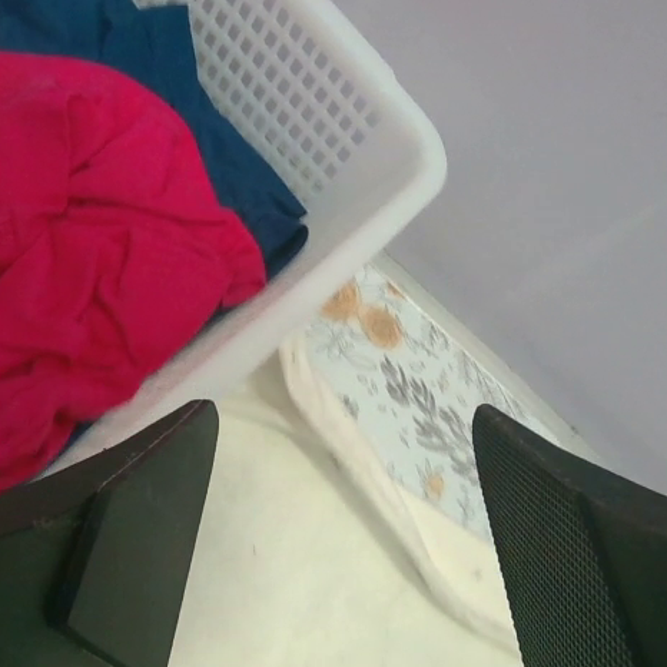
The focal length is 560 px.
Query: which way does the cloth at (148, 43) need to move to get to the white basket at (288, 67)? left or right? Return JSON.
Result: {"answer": "right"}
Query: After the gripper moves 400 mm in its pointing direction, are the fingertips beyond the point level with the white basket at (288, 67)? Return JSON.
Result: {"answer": true}
